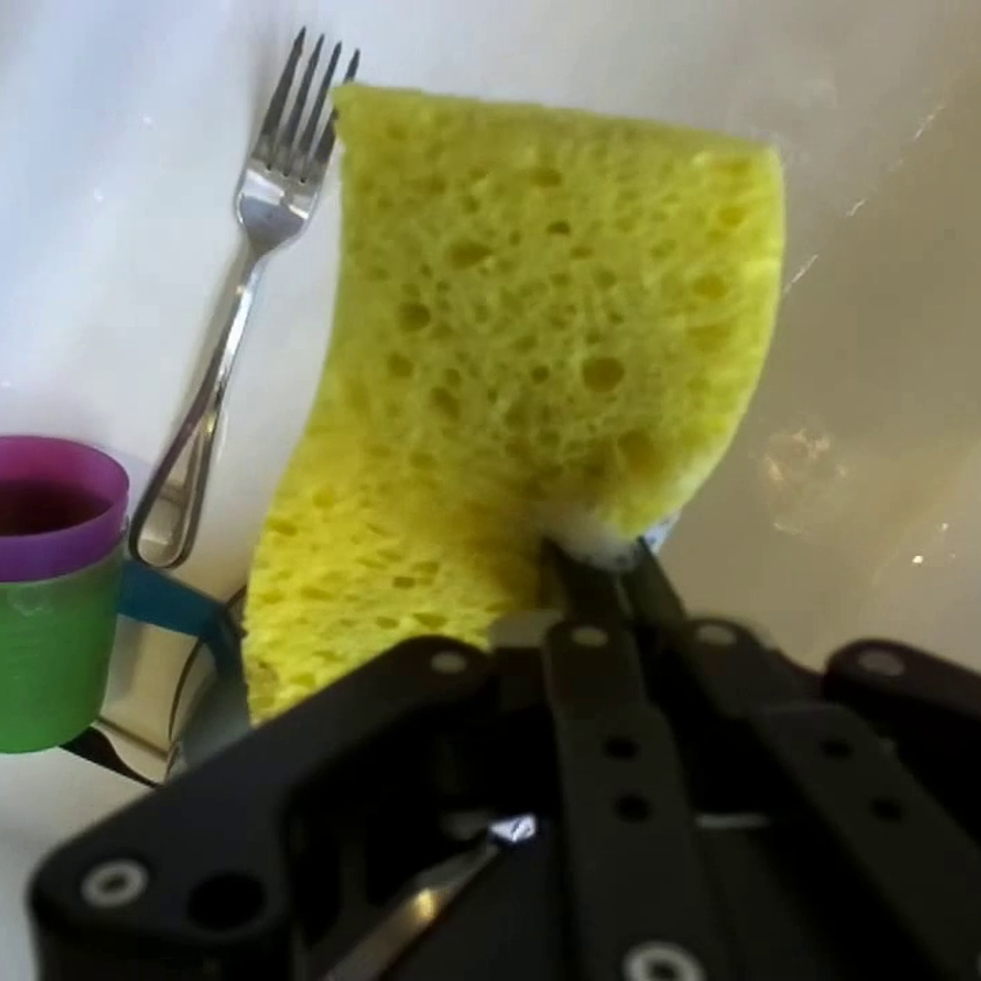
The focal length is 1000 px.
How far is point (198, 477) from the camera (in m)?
0.40
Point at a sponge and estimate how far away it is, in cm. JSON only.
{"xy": [553, 318], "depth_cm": 14.1}
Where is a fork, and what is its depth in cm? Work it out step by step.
Pixel: (281, 181)
Edge pixels: (153, 566), (317, 74)
Apparent size = sqrt((317 - 153)^2 + (566 - 74)^2) = 519 px
Actual size ≈ 19.8 cm
Depth = focal length * actual size / apparent size = 1000 * 19.8 / 519 = 38.2 cm
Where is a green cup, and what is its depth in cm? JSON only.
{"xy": [21, 635], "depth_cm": 33.8}
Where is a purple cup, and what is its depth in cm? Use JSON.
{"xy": [2, 461], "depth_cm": 37.9}
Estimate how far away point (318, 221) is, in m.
0.36
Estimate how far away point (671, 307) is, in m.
0.14
